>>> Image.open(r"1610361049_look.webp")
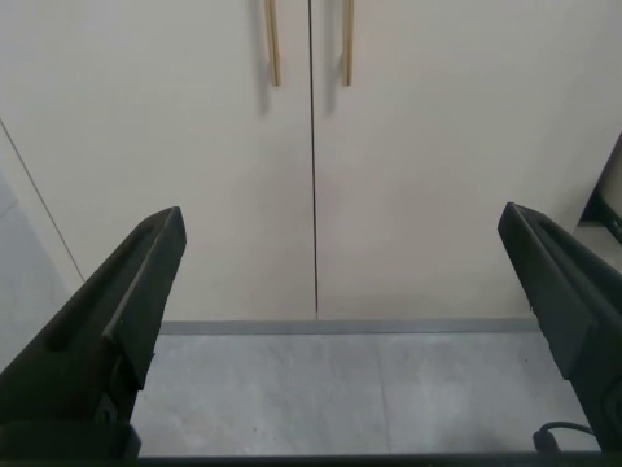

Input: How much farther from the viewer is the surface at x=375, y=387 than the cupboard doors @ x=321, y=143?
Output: 24 centimeters
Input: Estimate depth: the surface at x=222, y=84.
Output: 52 centimeters
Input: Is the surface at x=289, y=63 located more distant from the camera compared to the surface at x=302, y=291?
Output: no
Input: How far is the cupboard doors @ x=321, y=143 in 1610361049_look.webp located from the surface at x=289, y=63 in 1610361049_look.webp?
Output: 11 centimeters
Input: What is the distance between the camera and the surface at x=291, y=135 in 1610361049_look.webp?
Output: 56 centimeters
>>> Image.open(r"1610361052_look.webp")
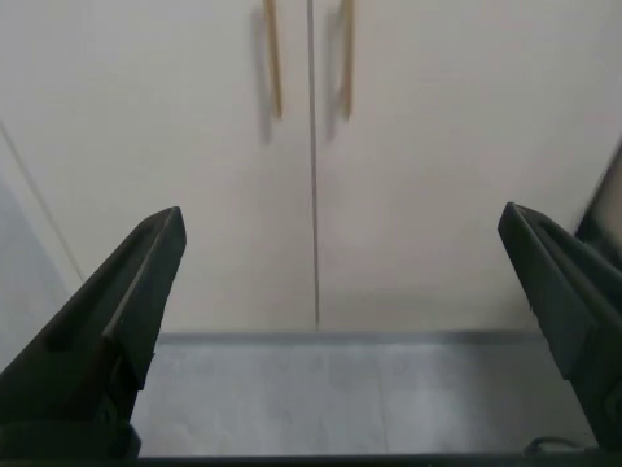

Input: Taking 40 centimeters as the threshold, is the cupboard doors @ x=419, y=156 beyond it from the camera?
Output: yes
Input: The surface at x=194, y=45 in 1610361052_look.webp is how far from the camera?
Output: 49 centimeters
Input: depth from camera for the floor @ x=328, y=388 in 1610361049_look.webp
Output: 80 centimeters
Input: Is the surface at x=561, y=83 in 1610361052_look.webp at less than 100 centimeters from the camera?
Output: yes
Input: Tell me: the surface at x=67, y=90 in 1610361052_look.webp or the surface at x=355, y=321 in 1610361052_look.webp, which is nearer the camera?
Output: the surface at x=67, y=90 in 1610361052_look.webp
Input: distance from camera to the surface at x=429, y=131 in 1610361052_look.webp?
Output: 55 centimeters
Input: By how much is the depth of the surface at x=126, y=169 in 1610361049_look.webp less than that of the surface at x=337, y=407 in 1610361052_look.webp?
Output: 22 centimeters
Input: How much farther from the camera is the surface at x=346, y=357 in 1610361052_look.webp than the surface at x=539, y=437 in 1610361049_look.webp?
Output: 17 centimeters
